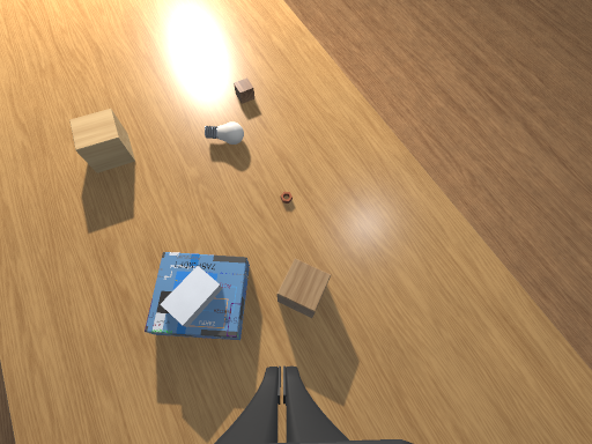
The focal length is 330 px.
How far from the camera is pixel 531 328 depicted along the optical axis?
359 mm

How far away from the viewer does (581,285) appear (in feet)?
3.519

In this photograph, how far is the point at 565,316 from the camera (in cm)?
103.0

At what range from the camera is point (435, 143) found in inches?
50.86

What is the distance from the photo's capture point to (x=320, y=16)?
5.207 ft

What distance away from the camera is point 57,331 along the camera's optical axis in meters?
0.344

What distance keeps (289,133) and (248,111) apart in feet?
0.232

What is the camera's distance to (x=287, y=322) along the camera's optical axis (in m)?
0.355

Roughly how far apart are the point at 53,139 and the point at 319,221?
14.68 inches

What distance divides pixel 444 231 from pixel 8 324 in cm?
49.5

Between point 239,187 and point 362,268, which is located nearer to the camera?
point 362,268

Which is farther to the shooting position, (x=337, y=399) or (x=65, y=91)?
(x=65, y=91)

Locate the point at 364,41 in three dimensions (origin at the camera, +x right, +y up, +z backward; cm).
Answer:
(31.7, 83.4, -152.5)

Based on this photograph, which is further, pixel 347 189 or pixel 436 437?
pixel 347 189

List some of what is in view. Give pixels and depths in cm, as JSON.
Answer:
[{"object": "box", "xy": [217, 311], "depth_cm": 32.7}, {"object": "nut", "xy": [286, 194], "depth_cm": 41.5}, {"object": "cube", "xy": [102, 140], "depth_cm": 38.6}, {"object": "block", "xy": [191, 296], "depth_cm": 31.6}, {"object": "bulb", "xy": [226, 133], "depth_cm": 42.6}]

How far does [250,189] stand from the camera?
42.1cm

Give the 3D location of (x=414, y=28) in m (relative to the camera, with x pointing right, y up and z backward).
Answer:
(0.563, 0.920, -1.572)

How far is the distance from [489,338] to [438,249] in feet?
0.351
